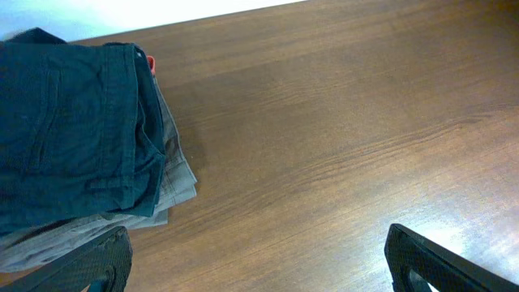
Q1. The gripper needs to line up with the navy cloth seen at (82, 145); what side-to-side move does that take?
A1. Left 21.1 centimeters.

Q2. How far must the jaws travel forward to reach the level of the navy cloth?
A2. ~20.7 centimeters.

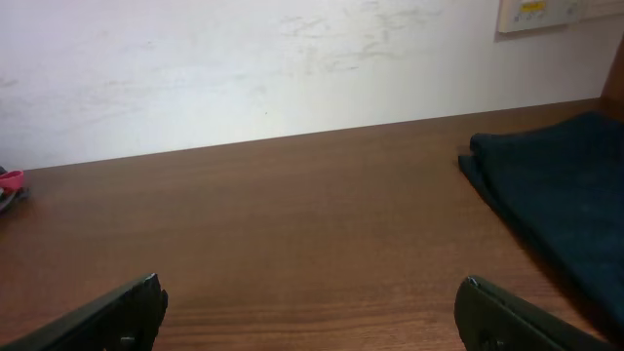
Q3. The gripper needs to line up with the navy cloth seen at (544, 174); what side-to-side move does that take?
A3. Right 28.6 centimeters.

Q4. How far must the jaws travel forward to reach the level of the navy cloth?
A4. ~28.0 centimeters.

